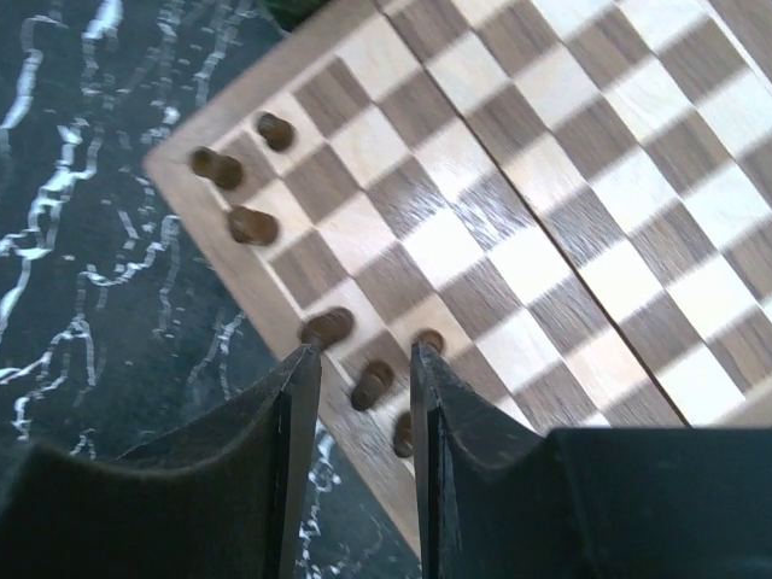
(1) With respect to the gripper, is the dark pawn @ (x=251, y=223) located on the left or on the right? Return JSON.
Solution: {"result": "left"}
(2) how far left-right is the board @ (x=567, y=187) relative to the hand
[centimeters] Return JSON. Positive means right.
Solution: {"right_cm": 9.3}
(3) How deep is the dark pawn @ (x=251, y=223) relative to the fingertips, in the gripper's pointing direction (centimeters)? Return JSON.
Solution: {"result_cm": 9.1}
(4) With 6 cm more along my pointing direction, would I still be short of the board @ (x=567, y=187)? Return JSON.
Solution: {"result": true}
